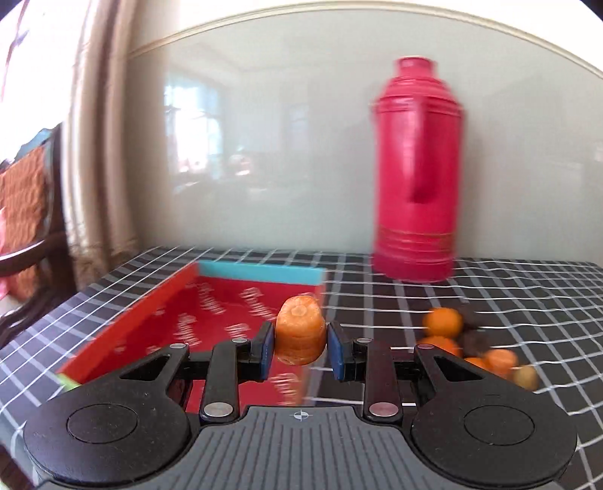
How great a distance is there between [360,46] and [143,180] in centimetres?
57.4

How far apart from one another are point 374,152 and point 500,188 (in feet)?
0.899

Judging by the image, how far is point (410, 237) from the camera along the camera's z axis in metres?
0.390

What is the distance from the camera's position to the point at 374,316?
321mm

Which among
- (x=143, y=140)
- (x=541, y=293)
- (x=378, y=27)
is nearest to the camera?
(x=541, y=293)

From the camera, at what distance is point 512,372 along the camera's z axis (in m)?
0.177

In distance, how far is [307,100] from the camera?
0.481 meters

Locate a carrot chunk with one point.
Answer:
[300,331]

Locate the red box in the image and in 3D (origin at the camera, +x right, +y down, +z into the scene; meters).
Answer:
(211, 320), at (-0.103, 0.070, 0.309)

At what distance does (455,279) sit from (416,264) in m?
0.077

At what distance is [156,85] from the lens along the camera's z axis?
0.516m

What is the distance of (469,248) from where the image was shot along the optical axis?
1.651 feet

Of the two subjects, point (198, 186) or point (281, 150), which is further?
point (198, 186)

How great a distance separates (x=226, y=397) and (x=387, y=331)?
253 mm

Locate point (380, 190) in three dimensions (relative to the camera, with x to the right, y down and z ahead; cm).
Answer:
(12.2, -10.7, 41.4)

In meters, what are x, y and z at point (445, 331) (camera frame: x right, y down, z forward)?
(0.143, 0.070, 0.247)

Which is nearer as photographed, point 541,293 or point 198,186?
point 541,293

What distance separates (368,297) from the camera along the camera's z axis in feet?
1.192

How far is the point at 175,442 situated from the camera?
0.046 metres
